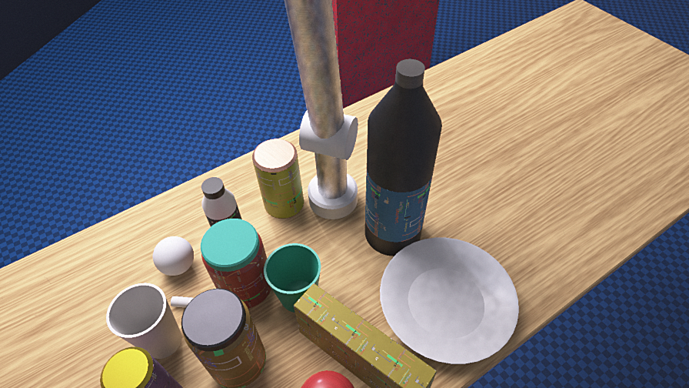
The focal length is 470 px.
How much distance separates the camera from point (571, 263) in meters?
0.695

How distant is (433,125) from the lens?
53.0 cm

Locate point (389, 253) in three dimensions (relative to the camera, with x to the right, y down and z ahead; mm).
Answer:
(68, 90, 705)

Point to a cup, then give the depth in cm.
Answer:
(291, 272), 66.9 cm

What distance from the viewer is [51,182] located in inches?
80.66

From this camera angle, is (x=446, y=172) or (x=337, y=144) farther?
(x=446, y=172)

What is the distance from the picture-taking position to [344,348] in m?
0.552

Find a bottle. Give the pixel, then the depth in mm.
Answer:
(400, 161), 543 mm

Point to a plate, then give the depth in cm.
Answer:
[449, 300], 65.8 cm

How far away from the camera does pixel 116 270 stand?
70.3 centimetres

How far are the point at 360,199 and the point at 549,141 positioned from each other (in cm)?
37.1

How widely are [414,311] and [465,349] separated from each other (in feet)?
0.274

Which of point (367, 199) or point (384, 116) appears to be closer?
point (384, 116)

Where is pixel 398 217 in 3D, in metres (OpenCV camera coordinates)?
(0.073, 0.032, 0.630)

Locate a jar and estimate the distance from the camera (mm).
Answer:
[224, 338], 487 mm

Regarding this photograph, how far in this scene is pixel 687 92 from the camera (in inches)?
36.54

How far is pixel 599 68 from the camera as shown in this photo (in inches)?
38.61

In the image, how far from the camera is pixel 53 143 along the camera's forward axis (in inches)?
86.62

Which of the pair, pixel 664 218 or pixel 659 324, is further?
pixel 659 324

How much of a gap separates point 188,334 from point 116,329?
0.404ft

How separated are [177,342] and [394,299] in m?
0.296
